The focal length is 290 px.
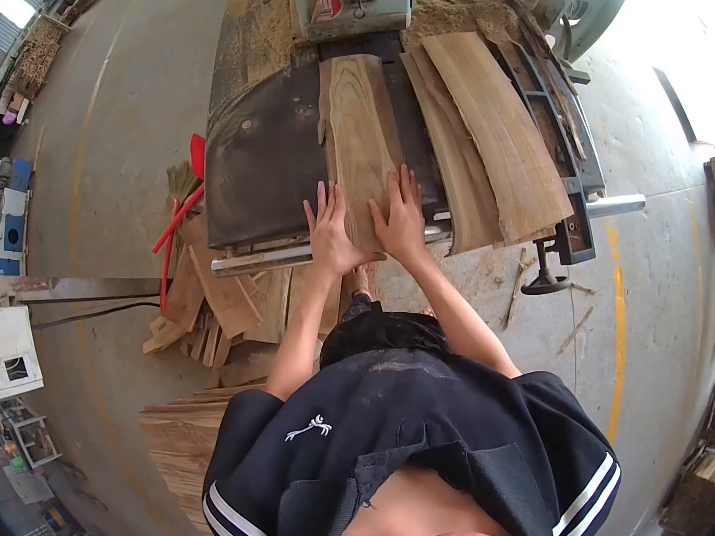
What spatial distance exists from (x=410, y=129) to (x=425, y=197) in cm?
15.0

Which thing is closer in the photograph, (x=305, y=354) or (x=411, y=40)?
(x=305, y=354)

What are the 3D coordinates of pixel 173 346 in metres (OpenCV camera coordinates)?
(-1.137, 0.503, 1.497)

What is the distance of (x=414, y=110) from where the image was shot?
563 mm

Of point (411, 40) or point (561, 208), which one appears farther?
point (411, 40)

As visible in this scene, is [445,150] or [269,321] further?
[269,321]

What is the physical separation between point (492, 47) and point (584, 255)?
22.51 inches

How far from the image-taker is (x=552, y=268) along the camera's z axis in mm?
1402

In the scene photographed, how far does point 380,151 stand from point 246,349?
4.095 ft

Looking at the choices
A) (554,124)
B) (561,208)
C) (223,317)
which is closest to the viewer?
(561,208)

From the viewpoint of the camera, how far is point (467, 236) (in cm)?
50.9

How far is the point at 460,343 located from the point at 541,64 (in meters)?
0.77

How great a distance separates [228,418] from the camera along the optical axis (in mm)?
305

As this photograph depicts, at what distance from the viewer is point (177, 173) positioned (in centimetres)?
152.8

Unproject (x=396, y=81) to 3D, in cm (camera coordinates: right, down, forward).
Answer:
(9.1, -43.5, 57.3)

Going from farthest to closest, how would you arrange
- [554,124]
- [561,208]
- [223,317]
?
[223,317], [554,124], [561,208]

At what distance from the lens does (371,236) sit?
548 millimetres

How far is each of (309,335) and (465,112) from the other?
19.53 inches

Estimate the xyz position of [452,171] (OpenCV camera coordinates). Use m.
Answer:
(0.181, -0.182, 0.512)

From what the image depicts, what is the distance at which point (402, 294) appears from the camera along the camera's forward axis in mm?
1418

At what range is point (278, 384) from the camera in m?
0.43

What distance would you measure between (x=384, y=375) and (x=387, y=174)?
371mm

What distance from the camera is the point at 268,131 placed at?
0.58 m
